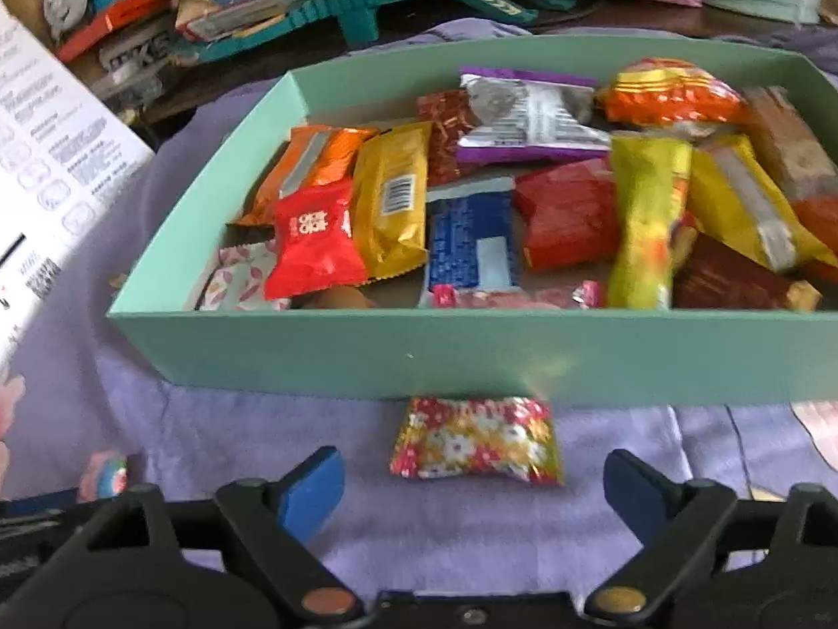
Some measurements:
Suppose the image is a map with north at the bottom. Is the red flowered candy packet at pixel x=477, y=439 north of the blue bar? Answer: yes
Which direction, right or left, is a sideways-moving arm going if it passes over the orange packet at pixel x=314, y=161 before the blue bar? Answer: right
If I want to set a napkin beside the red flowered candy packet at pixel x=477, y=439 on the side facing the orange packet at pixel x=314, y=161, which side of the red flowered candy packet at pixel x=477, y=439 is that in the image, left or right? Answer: left
